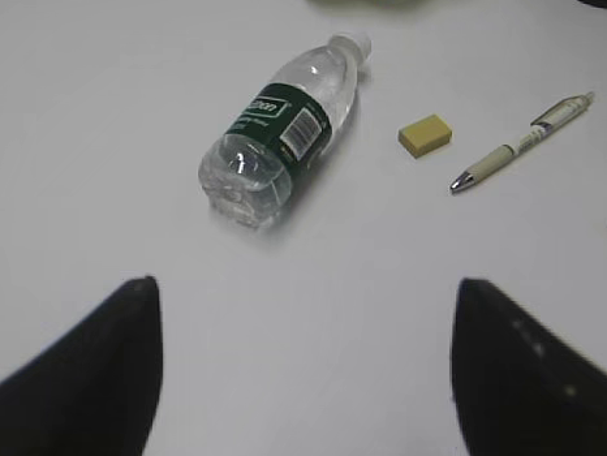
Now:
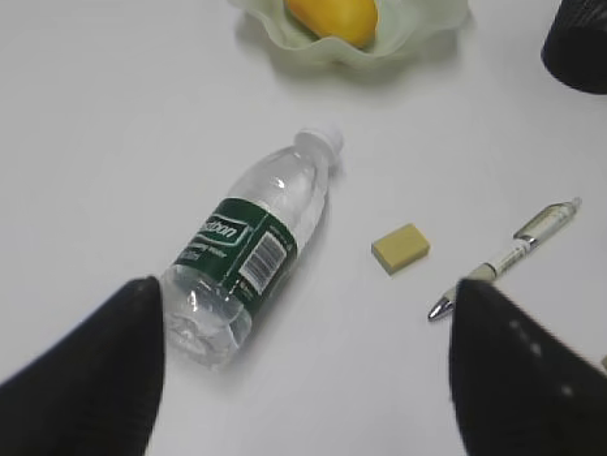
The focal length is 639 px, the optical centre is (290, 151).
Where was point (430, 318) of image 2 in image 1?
[452, 189]
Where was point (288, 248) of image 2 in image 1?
[323, 125]
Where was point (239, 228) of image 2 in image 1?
[279, 104]
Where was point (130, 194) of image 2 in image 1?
[179, 98]
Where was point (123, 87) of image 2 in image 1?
[168, 14]
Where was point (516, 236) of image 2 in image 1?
[533, 123]
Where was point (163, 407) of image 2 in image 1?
[215, 259]
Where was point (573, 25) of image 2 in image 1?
out of view
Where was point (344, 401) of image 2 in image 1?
[375, 255]
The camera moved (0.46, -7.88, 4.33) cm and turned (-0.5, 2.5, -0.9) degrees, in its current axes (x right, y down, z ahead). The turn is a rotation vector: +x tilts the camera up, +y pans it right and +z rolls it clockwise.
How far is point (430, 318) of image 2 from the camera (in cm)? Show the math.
In image 1: (452, 189)
Lens distortion: small
With the camera's turn undone = (452, 189) rotated by (0.5, -2.5, 0.9) degrees = (422, 185)
Parallax in y = 185 − 318 = -133 px
Pixels from centre = 185 − 151 = 34 px
Depth = (focal length × move down − pixels from centre × move ahead) ÷ parallax = (639 × (-7.88) − 34 × 4.33) ÷ (-133) = (-5035.32 − 147.22) ÷ (-133) = -5182.54 ÷ (-133) = 39.0 cm
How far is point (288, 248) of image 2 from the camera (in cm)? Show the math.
In image 1: (323, 125)
Lens distortion: small
With the camera's turn undone = (323, 125) rotated by (0.5, -2.5, 0.9) degrees = (296, 120)
Parallax in y = 120 − 248 = -128 px
Pixels from centre = 120 − 151 = -31 px
Depth = (focal length × move down − pixels from centre × move ahead) ÷ parallax = (639 × (-7.88) − (-31) × 4.33) ÷ (-128) = (-5035.32 − (-134.23)) ÷ (-128) = -4901.09 ÷ (-128) = 38.3 cm
